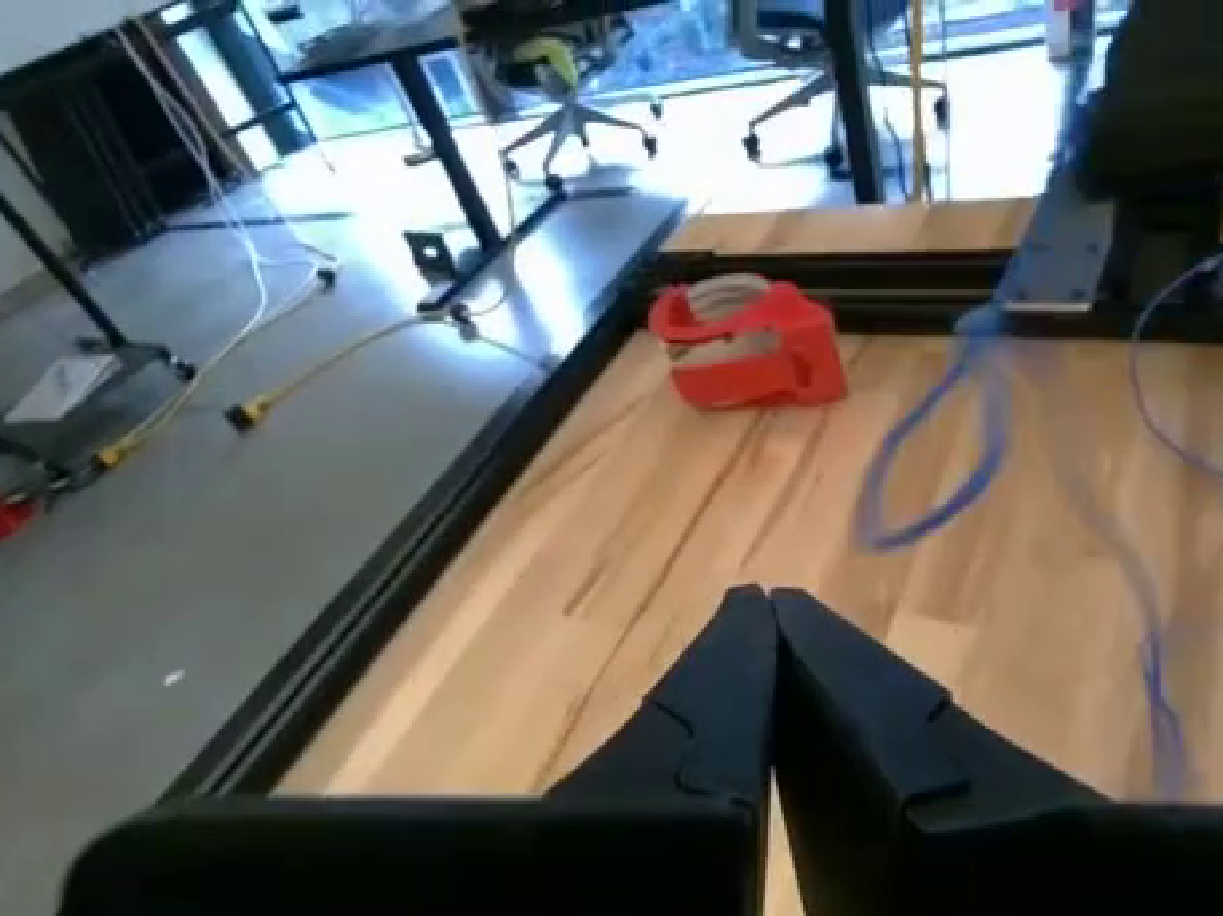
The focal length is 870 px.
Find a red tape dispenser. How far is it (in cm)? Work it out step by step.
Location: (742, 330)
Opposite edges: (668, 345), (834, 337)
Apparent size = √((834 − 668)² + (345 − 337)²) = 166 px
Real size ≈ 10.6 cm
Distance from the camera = focal length × real size ÷ apparent size = 870 × 10.6 ÷ 166 = 55.6 cm
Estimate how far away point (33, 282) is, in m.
3.997
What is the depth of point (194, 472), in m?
2.498
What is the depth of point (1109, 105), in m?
0.423
